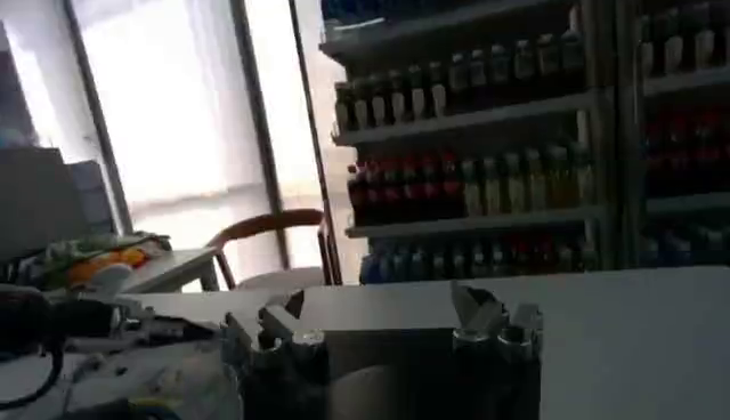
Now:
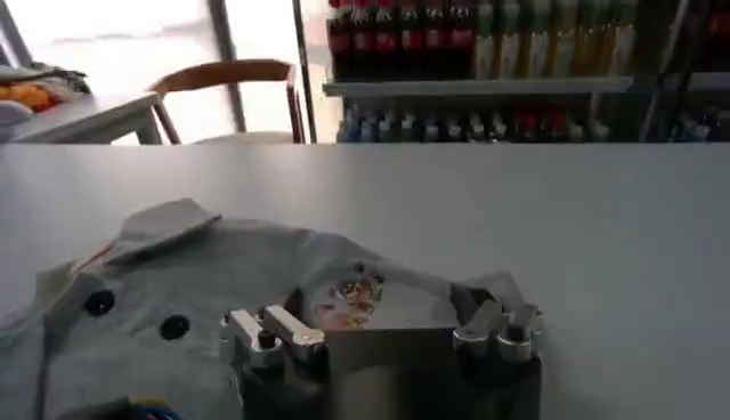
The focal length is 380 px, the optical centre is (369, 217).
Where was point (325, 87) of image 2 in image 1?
[347, 231]
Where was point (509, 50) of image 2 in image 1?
[492, 194]
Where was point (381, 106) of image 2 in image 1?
[398, 242]
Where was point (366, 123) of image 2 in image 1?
[384, 258]
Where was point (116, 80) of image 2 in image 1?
[189, 232]
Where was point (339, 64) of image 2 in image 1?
[357, 213]
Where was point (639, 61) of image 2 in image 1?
[604, 192]
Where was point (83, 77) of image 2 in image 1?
[168, 238]
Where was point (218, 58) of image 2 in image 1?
[269, 210]
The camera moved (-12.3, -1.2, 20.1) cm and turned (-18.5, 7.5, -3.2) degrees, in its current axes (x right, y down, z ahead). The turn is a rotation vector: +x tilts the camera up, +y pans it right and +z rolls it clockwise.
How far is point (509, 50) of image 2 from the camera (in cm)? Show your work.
In image 1: (492, 194)
Lens distortion: small
With the camera's turn undone = (492, 194) rotated by (18.5, -7.5, 3.2) degrees = (450, 73)
Parallax in x = 450 - 509 = -59 px
Pixels from centre = 450 - 369 = 81 px
Depth = (focal length * move right - pixels from centre * move ahead) / parallax = (380 * (-12.3) - 81 * 20.1) / (-59) = (-4674 - 1628.1) / (-59) = -6302.1 / (-59) = 106.8 cm
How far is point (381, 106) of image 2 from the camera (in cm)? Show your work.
In image 1: (398, 242)
Lens distortion: small
With the camera's turn undone = (398, 242) rotated by (18.5, -7.5, 3.2) degrees = (350, 117)
Parallax in x = 350 - 381 = -31 px
Pixels from centre = 350 - 369 = -19 px
Depth = (focal length * move right - pixels from centre * move ahead) / parallax = (380 * (-12.3) - (-19) * 20.1) / (-31) = (-4674 - (-381.9)) / (-31) = -4292.1 / (-31) = 138.5 cm
